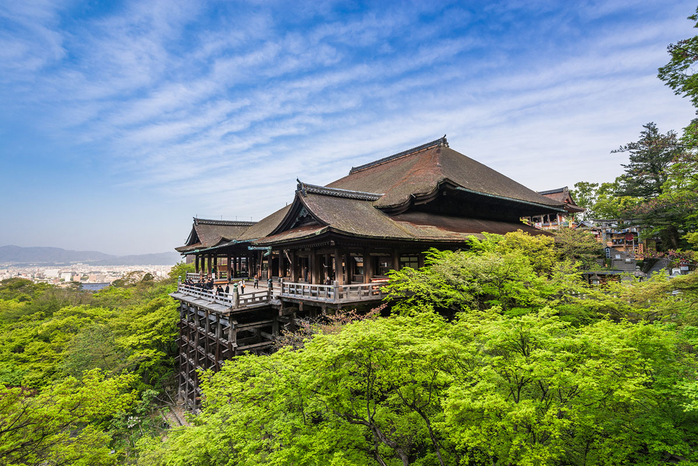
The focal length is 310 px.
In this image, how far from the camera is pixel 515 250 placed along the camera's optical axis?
48.1 ft

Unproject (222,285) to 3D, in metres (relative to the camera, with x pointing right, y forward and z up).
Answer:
(-11.36, 28.00, -4.70)

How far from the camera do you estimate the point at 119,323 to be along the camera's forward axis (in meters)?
27.7

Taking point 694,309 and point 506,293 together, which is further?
point 506,293

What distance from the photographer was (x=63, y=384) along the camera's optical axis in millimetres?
11758

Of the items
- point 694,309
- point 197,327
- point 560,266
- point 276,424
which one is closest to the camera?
point 276,424

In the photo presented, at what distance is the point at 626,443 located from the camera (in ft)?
19.5

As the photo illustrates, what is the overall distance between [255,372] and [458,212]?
17.6 m

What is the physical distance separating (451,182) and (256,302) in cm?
1319

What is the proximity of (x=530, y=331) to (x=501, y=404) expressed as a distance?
170 cm

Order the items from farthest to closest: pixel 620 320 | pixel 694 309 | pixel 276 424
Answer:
pixel 620 320 → pixel 694 309 → pixel 276 424

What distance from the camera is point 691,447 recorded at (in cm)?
577

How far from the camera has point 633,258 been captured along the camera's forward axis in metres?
26.0

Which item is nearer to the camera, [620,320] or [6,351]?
[620,320]

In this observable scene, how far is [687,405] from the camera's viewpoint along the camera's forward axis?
521 centimetres

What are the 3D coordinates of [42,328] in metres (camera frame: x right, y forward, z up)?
(-25.92, 26.34, -8.11)

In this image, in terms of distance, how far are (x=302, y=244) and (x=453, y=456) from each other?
10957mm

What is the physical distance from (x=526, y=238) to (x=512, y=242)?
2.30 ft

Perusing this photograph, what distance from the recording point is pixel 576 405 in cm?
584

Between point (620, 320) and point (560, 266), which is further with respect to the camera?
point (560, 266)

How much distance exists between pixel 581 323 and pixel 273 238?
14511mm

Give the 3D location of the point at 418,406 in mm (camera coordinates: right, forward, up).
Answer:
(1595, 7156, -3991)

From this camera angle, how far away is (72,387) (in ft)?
47.4
